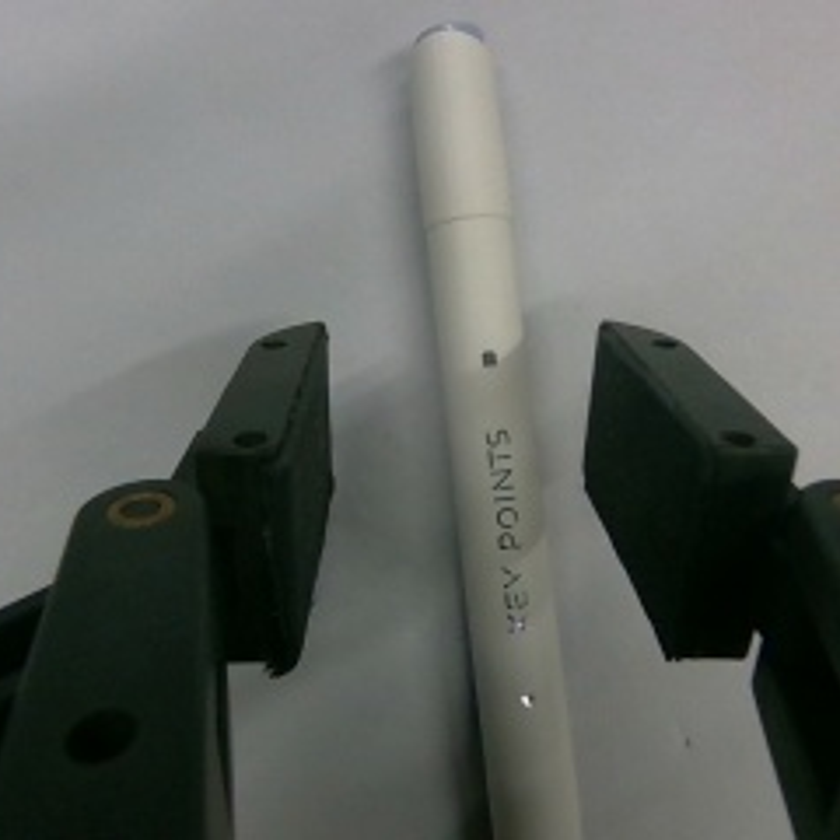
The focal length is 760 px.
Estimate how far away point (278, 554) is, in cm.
7.6
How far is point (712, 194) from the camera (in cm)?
12.2
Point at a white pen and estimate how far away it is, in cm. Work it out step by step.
Pixel: (491, 435)
Opposite edges: (450, 439), (530, 430)
Size in the image = sqrt((530 - 450)^2 + (439 - 430)^2) = 81 px
Real size: about 1.2 cm
Depth = focal length * real size / size in the image = 760 * 1.2 / 81 = 11.3 cm
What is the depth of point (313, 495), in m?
0.09
